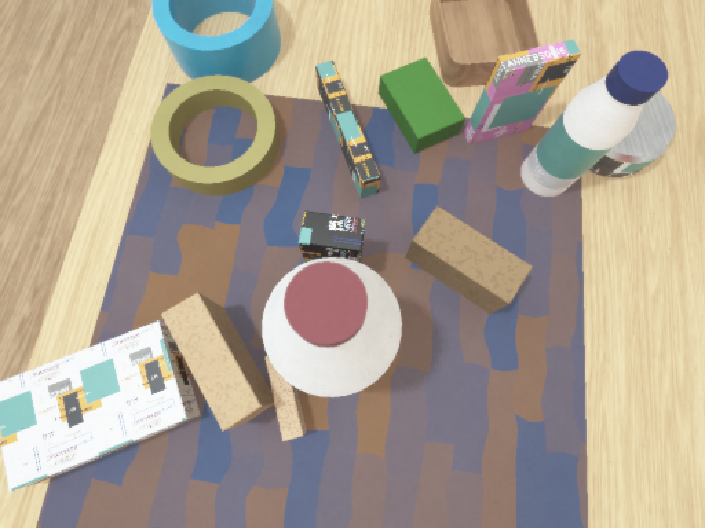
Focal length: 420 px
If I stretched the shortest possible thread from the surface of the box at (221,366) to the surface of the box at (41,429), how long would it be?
1.4 cm.
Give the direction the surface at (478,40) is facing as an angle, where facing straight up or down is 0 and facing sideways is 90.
0°.
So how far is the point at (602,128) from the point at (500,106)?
8.3 cm.
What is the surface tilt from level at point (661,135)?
0°.
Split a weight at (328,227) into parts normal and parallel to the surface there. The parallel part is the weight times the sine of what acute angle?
0°.
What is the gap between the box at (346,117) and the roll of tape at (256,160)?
4.8 cm.
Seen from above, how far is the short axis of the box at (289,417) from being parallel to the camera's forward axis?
75°.
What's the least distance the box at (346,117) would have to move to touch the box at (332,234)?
4.5 cm.
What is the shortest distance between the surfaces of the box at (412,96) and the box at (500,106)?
0.5 cm.
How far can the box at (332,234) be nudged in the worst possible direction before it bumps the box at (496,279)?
3.6 cm.
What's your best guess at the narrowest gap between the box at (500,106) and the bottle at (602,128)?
2.4 cm.
